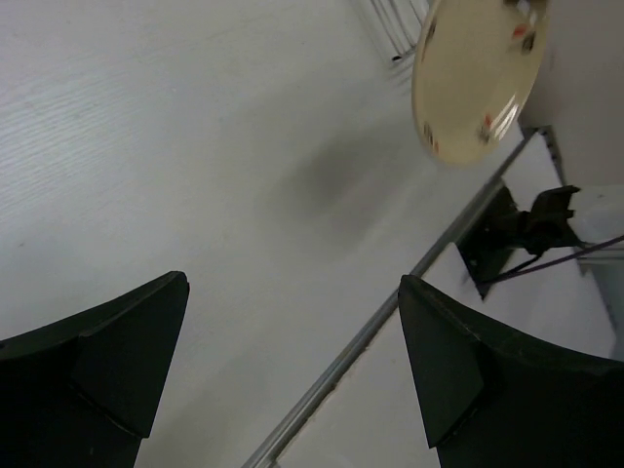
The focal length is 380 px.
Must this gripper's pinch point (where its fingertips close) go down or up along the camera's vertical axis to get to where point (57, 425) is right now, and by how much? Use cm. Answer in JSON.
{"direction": "down", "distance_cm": 2.0}

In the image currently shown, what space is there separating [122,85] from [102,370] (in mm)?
331

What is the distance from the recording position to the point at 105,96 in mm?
339

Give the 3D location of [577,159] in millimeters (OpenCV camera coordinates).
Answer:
(587, -169, 814)

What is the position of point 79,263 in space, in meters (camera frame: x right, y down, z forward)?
(-0.190, 0.022, 0.320)

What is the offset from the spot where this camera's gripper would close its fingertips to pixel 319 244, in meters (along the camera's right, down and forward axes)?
(0.023, -0.009, 0.313)

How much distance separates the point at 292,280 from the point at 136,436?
1.087ft

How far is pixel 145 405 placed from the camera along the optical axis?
114 mm

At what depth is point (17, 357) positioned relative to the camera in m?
0.067

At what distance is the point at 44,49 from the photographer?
1.035 feet

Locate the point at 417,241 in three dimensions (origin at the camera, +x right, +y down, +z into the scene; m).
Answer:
(0.167, 0.005, 0.565)

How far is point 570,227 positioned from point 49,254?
62.4 centimetres

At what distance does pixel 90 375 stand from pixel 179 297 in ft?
0.194

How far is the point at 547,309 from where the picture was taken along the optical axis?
77.2cm

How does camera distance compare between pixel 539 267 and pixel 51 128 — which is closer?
pixel 51 128

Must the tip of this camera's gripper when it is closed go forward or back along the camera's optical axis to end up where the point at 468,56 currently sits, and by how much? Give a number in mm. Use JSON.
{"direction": "forward", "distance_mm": 140}

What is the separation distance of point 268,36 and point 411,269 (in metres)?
0.361

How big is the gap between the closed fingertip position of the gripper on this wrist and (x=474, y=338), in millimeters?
79

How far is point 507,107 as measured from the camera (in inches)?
12.57

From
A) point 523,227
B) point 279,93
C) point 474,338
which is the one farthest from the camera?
point 523,227

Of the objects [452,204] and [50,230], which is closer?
[50,230]

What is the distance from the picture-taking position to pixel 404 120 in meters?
0.564

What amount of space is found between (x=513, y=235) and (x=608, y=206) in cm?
14.3

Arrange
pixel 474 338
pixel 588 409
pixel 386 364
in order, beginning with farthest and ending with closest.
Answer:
pixel 386 364, pixel 474 338, pixel 588 409

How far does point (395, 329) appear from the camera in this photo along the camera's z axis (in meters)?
0.520

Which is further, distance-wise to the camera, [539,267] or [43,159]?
[539,267]

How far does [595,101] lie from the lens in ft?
2.399
